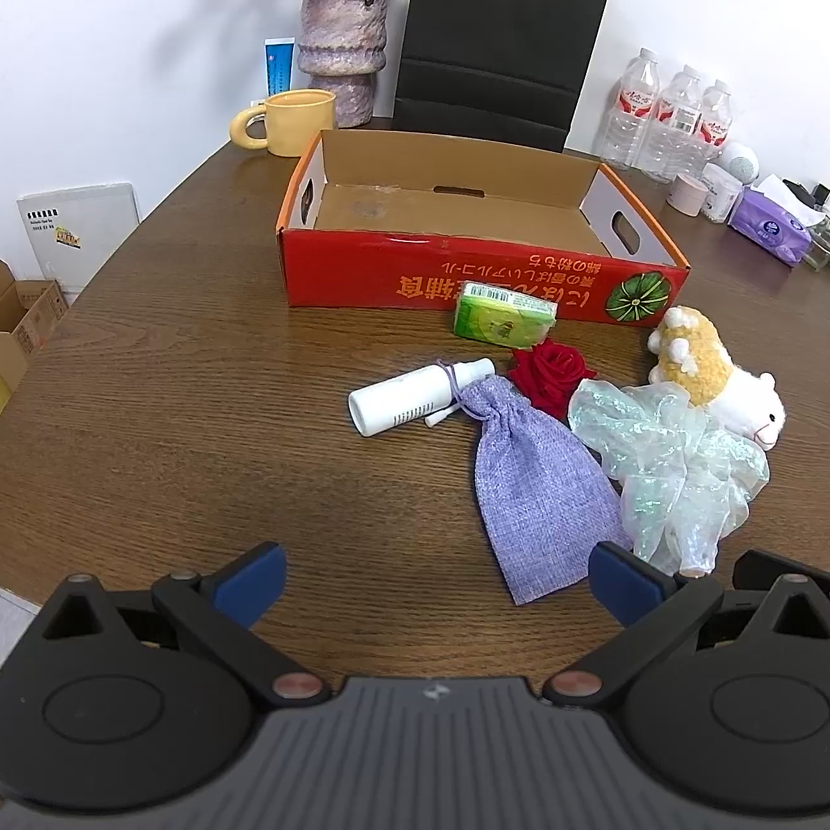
[INFO] the green packet overall length: 6.7 cm
[INFO] the red cardboard box distance from viewpoint: 45.0 cm
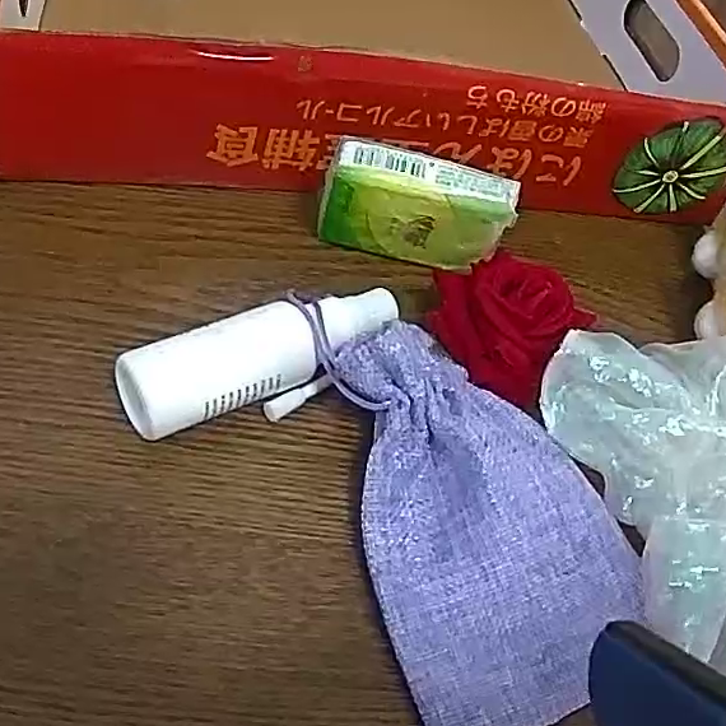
[INFO] the green packet distance from viewpoint: 33.2 cm
